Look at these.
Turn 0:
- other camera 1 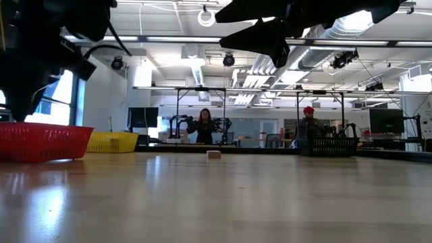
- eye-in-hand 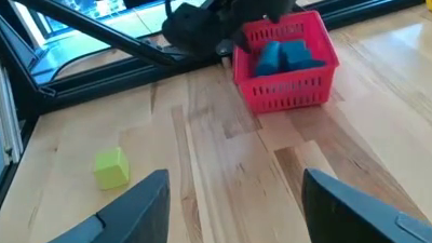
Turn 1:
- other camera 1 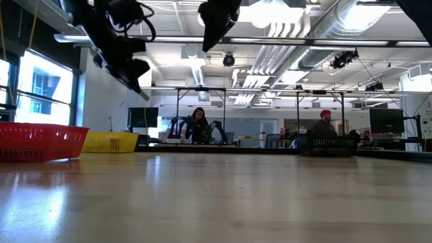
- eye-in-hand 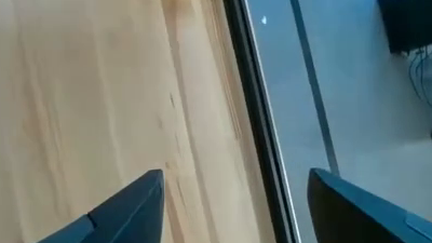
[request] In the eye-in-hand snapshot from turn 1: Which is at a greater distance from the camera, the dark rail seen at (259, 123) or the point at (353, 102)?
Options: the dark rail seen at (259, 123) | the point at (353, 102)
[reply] the point at (353, 102)
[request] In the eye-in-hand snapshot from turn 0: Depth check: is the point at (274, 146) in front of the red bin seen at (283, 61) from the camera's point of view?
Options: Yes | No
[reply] Yes
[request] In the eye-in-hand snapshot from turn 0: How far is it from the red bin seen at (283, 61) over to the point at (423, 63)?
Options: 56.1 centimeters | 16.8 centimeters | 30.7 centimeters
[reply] 16.8 centimeters
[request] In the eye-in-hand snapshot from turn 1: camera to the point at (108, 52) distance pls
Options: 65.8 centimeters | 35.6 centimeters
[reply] 35.6 centimeters
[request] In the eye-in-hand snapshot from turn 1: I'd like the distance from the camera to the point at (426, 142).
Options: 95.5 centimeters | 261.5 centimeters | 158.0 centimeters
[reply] 261.5 centimeters
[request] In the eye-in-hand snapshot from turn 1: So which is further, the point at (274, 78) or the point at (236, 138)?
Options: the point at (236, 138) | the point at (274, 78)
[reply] the point at (274, 78)
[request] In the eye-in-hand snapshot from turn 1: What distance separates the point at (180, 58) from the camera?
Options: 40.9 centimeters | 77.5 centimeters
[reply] 40.9 centimeters
